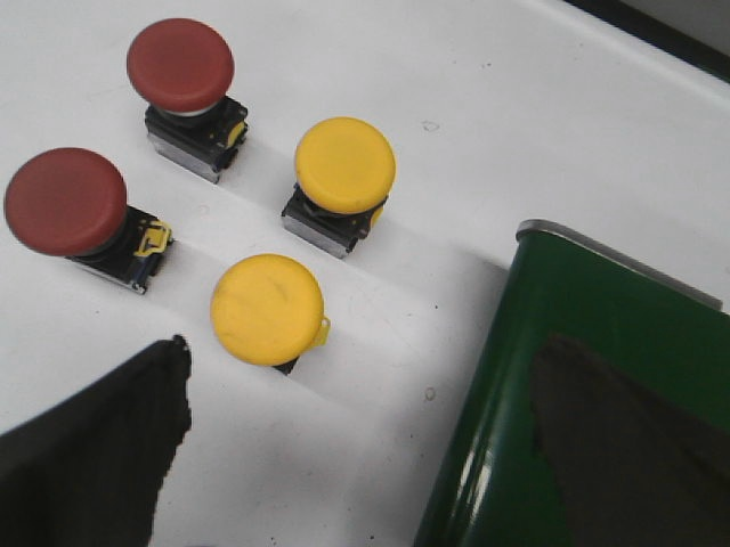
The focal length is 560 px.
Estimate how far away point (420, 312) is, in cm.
27.6
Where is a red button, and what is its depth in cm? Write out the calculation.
Position in the image: (66, 196)
Endpoints: (65, 148), (65, 255)
Apparent size = 255 - 148 = 107 px
Actual size ~ 3.7 cm
Depth = focal length * actual size / apparent size = 560 * 3.7 / 107 = 19.4 cm
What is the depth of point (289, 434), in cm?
25.1
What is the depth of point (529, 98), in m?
0.319
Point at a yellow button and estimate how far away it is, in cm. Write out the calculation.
Position in the image: (346, 160)
Endpoints: (295, 165), (395, 165)
Apparent size = 395 - 295 = 100 px
Actual size ~ 3.7 cm
Depth = focal length * actual size / apparent size = 560 * 3.7 / 100 = 20.7 cm
